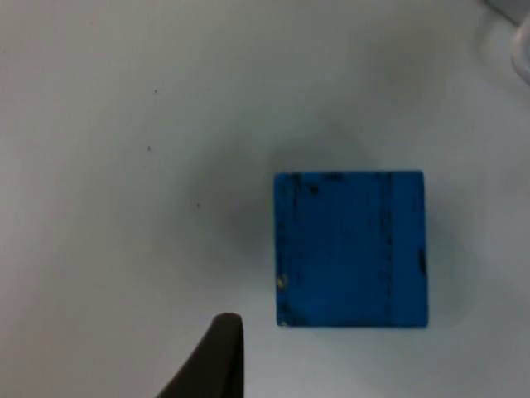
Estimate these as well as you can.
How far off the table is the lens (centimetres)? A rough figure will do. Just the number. 22
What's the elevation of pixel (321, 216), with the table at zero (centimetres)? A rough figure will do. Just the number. 5
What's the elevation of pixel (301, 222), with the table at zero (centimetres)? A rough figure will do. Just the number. 5
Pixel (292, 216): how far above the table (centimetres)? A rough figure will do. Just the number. 5
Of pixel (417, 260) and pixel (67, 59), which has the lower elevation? pixel (67, 59)
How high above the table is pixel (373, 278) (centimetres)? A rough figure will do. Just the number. 5
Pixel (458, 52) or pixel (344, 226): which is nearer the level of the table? pixel (458, 52)
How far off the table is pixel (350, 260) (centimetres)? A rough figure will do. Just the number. 5
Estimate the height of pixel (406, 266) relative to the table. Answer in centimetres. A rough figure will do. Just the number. 5
